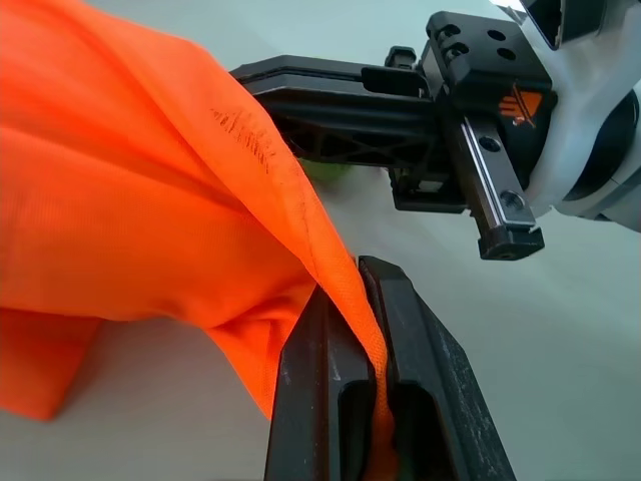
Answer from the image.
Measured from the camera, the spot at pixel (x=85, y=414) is eleven centimetres away.
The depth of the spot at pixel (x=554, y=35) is eleven centimetres.
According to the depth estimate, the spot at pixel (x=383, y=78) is thirteen centimetres from the camera.
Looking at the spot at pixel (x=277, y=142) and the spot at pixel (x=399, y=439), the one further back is the spot at pixel (x=277, y=142).
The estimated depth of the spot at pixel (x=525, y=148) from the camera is twelve centimetres.
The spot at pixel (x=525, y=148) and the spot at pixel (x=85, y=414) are fifteen centimetres apart.
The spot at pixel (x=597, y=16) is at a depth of ten centimetres.
